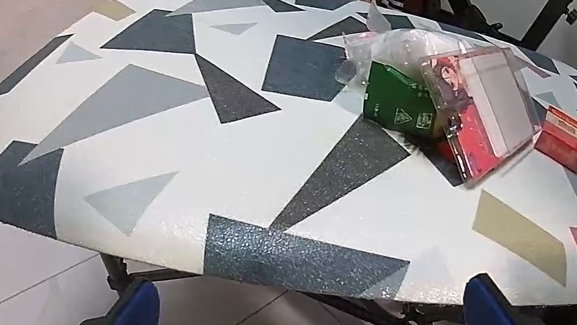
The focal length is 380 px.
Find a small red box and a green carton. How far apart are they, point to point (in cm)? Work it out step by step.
Small red box: at (563, 141), depth ~ 32.2 cm
Green carton: at (397, 103), depth ~ 29.8 cm
Gap in the image plane ~ 19.2 cm
Depth gap = 32.2 - 29.8 = 2.4 cm
Straight-line distance = sqrt(gap in the image plane**2 + depth gap**2) = sqrt(19.2**2 + 2.4**2) = 19.3 cm
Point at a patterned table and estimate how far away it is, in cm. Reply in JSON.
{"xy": [202, 155], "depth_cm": 25.2}
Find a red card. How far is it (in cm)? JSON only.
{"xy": [480, 109], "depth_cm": 29.4}
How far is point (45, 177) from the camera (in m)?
0.209
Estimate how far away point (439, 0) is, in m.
1.213
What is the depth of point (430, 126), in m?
0.301
